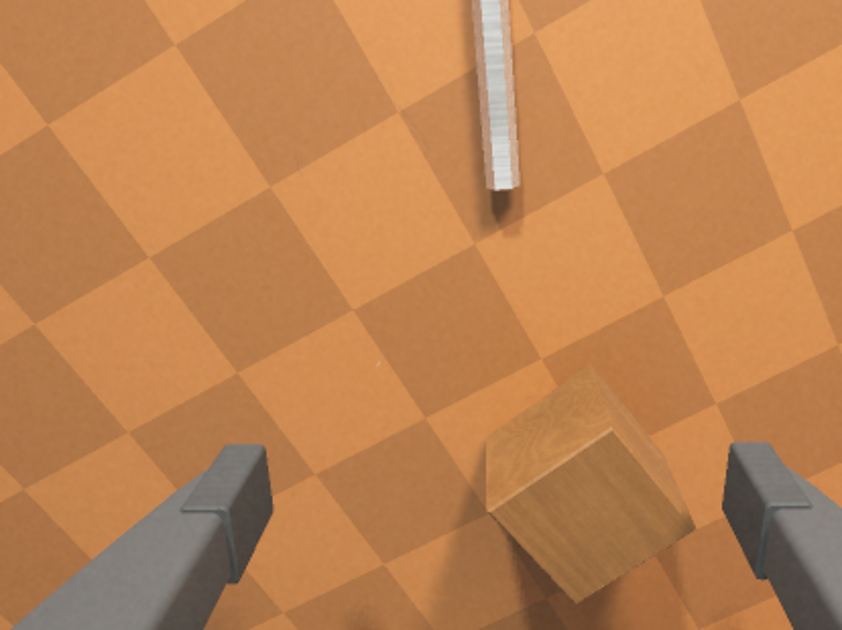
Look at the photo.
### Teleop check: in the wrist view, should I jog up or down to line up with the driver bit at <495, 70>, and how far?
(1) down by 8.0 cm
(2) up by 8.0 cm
2

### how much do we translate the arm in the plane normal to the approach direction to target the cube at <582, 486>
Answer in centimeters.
right by 1.9 cm and down by 0.7 cm

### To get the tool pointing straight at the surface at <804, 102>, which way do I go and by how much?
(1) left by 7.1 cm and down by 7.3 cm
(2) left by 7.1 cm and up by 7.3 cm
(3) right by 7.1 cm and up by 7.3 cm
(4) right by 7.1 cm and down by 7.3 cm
3

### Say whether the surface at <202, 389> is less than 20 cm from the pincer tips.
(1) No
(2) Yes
2

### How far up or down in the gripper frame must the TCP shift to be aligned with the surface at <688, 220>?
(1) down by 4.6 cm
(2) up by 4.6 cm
2

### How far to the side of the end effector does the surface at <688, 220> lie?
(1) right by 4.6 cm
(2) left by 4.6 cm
1

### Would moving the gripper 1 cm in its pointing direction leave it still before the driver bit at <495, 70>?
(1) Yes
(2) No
1

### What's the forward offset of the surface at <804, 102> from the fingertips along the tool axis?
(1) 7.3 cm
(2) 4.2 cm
2

